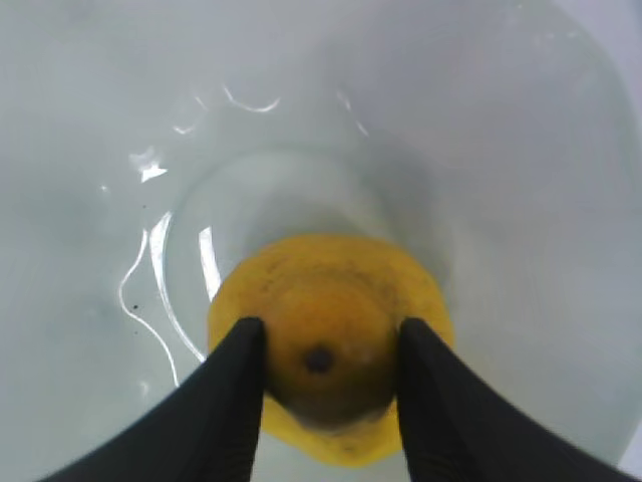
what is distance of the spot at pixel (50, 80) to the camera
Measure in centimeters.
Looks like 15.0 centimeters.
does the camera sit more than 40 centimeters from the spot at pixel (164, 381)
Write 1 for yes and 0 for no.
0
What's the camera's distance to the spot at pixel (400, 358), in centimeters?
I'd say 11.1 centimeters.
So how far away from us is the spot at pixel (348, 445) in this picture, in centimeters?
Around 13.2 centimeters.
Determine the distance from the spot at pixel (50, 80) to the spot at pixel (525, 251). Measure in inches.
Around 6.2 inches.
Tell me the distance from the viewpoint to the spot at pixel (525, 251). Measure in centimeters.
Estimated at 16.5 centimeters.
